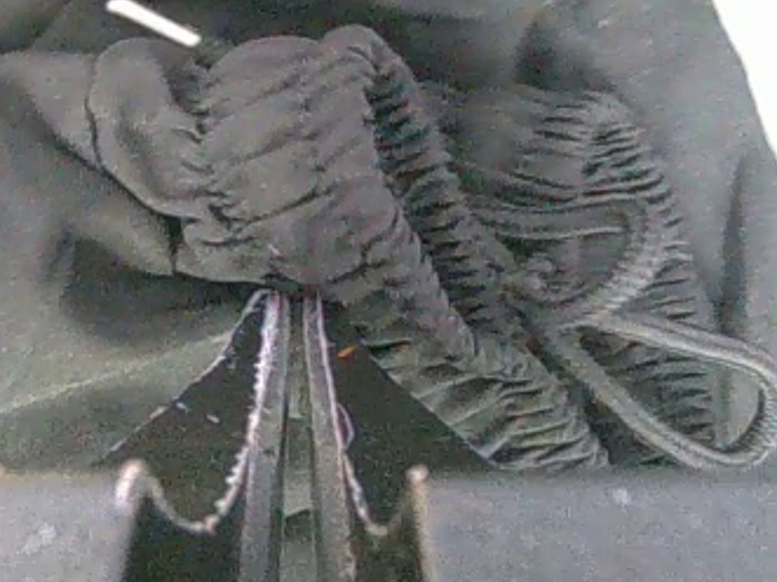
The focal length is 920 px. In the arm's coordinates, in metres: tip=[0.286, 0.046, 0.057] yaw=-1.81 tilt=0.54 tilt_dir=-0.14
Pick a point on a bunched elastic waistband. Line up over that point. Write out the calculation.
Bunched elastic waistband: pixel (322, 153)
Spot straight below the gripper: (312, 217)
Error right in the image ≈ 0.004 m
Error up in the image ≈ 0.029 m
Image right, in the arm's axes = (cos(yaw), sin(yaw)) = (cos(-1.81), sin(-1.81)) = (-0.237, -0.972)
Image up, in the arm's axes = (-sin(yaw), cos(yaw)) = (0.972, -0.237)
Move = error right × image right + error up × image up = 0.004 × (-0.237, -0.972) + 0.029 × (0.972, -0.237) = (0.027, -0.011) m
Target = tip + move = (0.286, 0.046) + (0.027, -0.011) = (0.313, 0.035) m
Distance to move = √(0.027² + (-0.011)²) = 0.029 m
Lined up to begin with (within 0.02 m)? 0.029 ≥ 0.02, so no
